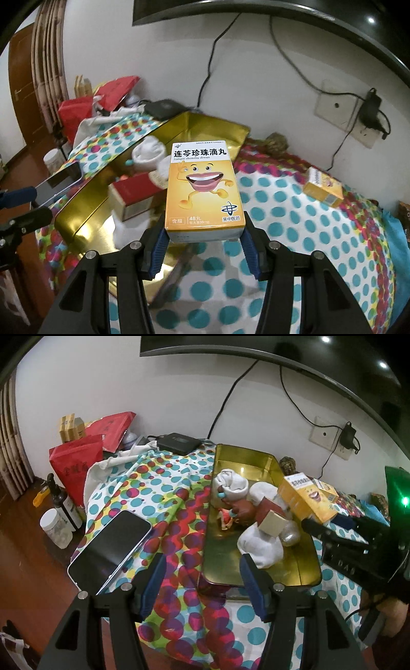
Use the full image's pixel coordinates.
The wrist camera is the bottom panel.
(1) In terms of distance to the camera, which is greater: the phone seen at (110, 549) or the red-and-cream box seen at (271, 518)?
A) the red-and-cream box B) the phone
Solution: B
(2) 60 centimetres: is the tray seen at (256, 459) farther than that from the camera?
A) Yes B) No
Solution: B
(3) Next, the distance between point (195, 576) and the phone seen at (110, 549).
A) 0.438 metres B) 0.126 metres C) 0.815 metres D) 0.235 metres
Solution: B
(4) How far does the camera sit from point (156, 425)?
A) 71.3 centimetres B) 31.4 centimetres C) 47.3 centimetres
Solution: C
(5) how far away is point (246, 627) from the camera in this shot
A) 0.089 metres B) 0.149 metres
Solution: B
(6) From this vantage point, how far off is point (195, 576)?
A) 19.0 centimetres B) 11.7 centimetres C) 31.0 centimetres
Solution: A
